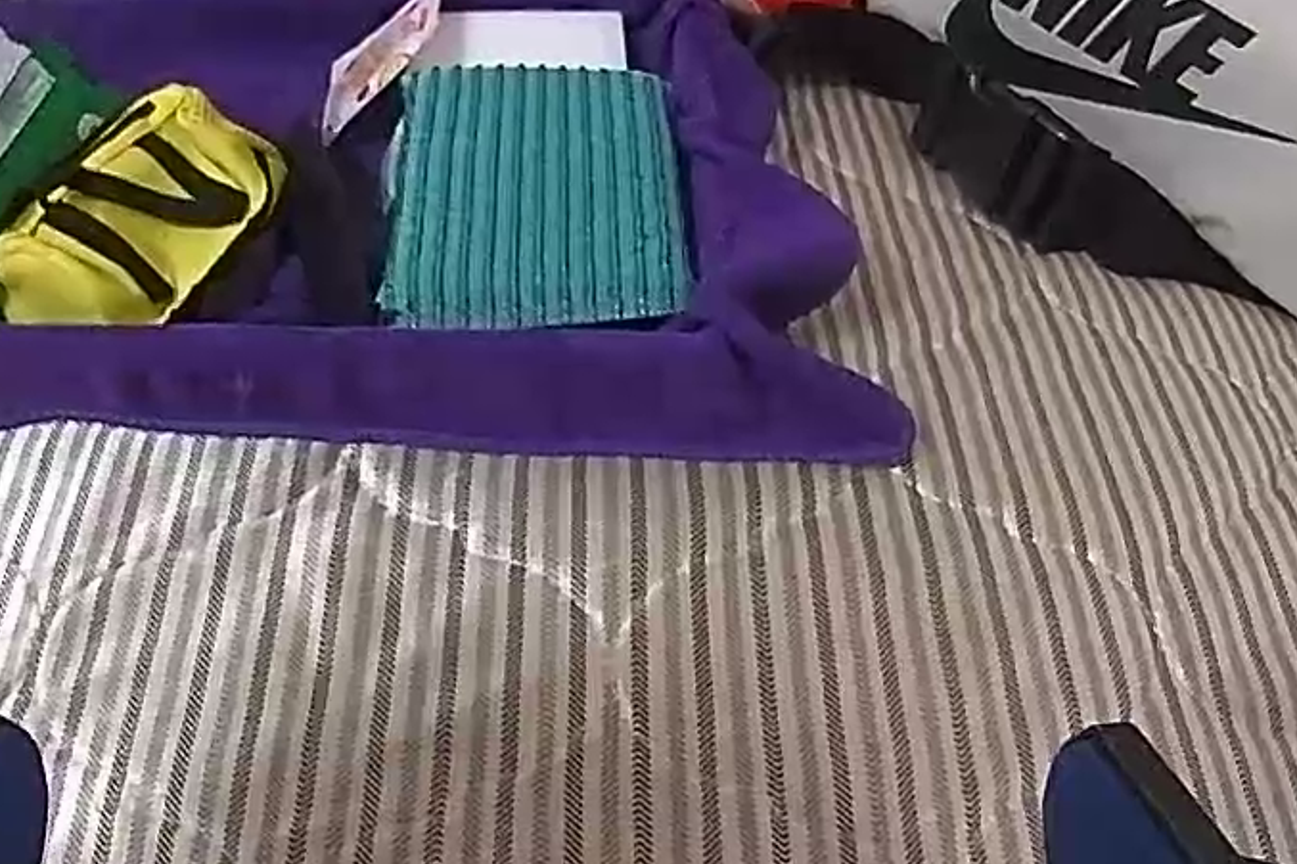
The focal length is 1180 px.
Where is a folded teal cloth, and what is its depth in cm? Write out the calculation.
Pixel: (535, 198)
Endpoints: (389, 200), (686, 195)
Size in the image = sqrt((686 - 389)^2 + (200 - 195)^2) = 297 px
Physical size ≈ 8.9 cm
Depth = focal length * physical size / size in the image = 1180 * 8.9 / 297 = 35.4 cm
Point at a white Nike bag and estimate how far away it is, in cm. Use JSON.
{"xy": [1292, 6], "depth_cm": 32.3}
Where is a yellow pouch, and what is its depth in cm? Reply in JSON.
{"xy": [142, 217], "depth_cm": 36.3}
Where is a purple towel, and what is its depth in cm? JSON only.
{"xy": [295, 389], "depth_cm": 32.3}
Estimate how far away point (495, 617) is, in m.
0.30
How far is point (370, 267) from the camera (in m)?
0.36
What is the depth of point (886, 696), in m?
0.28
